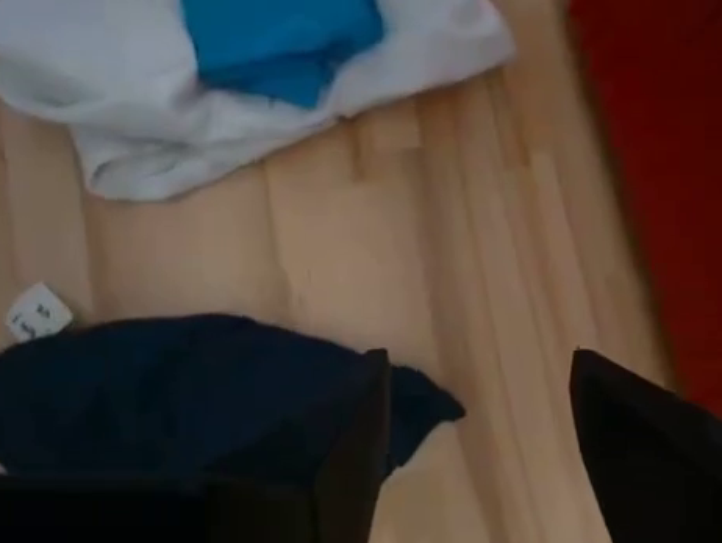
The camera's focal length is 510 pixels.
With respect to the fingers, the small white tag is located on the left.
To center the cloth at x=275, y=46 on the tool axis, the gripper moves 11.8 centimeters to the left and 8.7 centimeters up.
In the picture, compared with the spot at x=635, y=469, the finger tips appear higher.
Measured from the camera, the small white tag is 36.4 centimeters away.
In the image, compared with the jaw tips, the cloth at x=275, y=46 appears higher.
